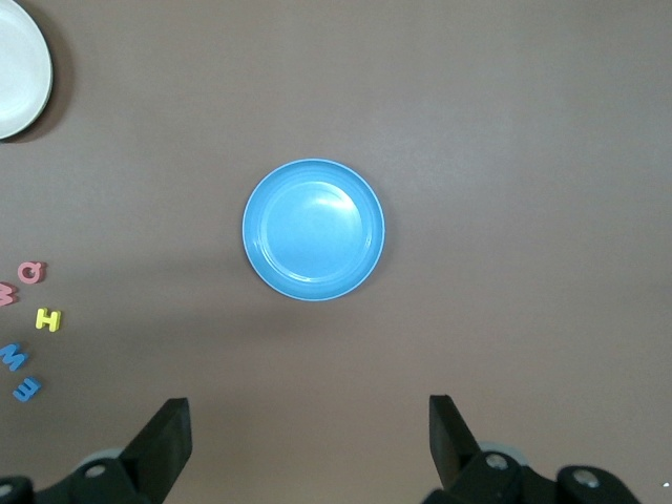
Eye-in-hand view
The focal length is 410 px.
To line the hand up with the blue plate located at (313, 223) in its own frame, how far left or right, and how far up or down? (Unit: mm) left by 21 millimetres; up by 55 millimetres
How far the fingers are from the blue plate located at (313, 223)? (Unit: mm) about 428 millimetres
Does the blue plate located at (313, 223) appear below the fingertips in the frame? no
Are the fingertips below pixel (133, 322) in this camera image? yes
